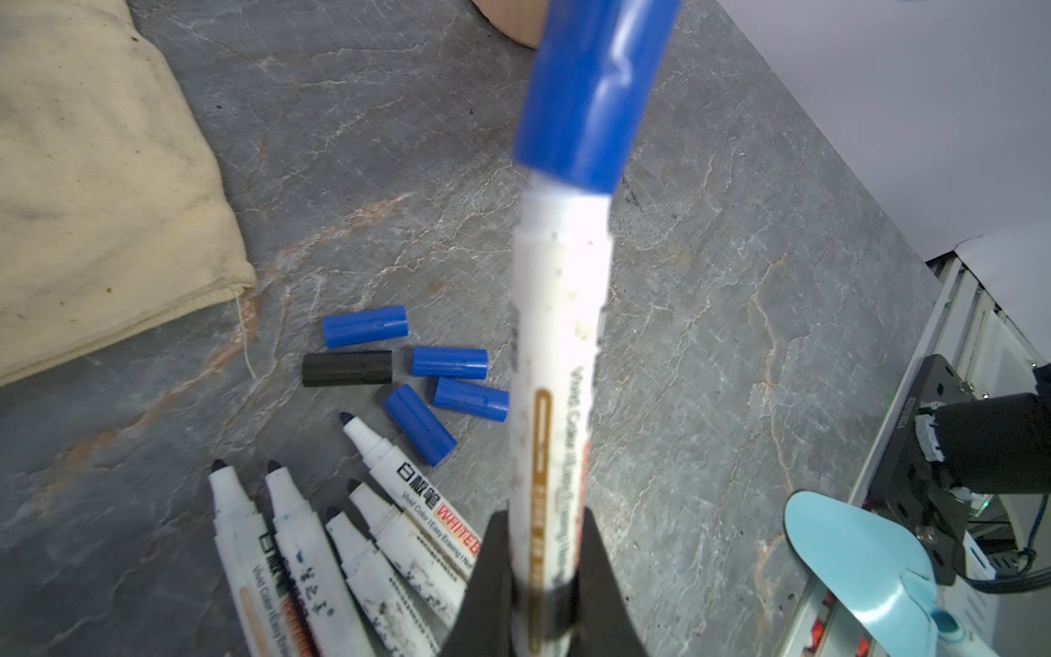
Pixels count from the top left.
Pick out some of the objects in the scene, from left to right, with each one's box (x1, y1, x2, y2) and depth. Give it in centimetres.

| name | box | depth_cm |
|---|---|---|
| black marker cap | [301, 350, 392, 387] | 15.7 |
| blue marker cap | [322, 306, 409, 349] | 16.2 |
| blue marker cap | [383, 385, 457, 467] | 15.5 |
| blue marker cap | [412, 347, 488, 380] | 17.1 |
| blue marker cap | [434, 377, 510, 423] | 16.9 |
| light blue plastic object | [784, 492, 940, 657] | 21.3 |

